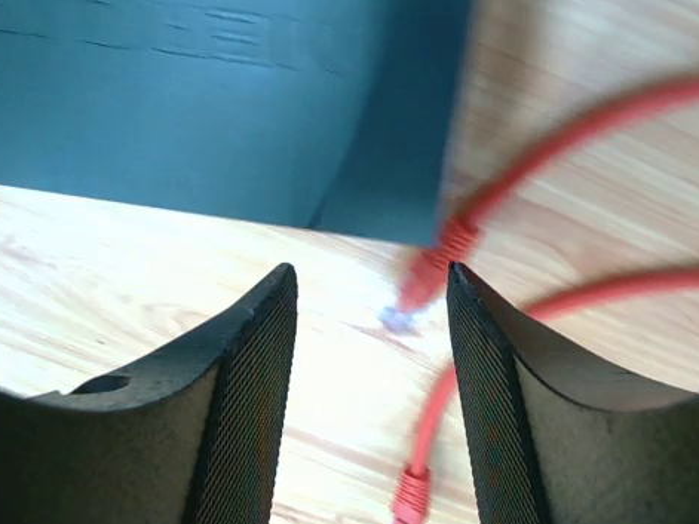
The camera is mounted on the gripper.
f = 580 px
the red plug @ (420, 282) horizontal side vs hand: Right.
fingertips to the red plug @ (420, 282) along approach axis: 1.2 cm.
